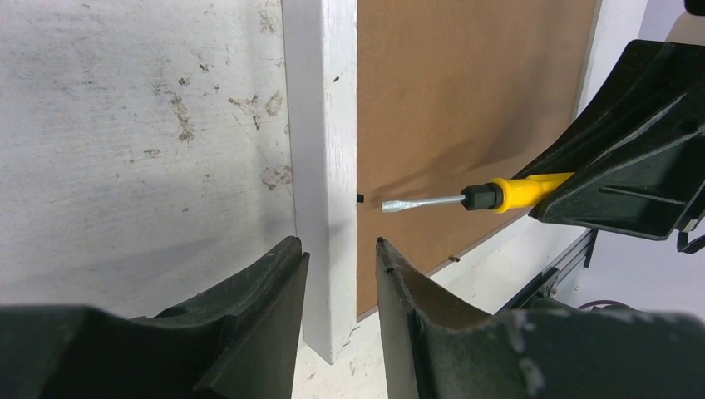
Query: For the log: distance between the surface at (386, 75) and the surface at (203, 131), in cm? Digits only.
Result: 8.5
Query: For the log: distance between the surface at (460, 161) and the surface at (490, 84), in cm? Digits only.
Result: 5.5
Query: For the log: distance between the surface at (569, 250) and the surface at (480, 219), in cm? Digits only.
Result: 43.4
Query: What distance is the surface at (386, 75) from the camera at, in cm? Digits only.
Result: 16.6
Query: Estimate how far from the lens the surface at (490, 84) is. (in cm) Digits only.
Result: 23.4
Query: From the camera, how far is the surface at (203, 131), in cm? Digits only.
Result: 13.6
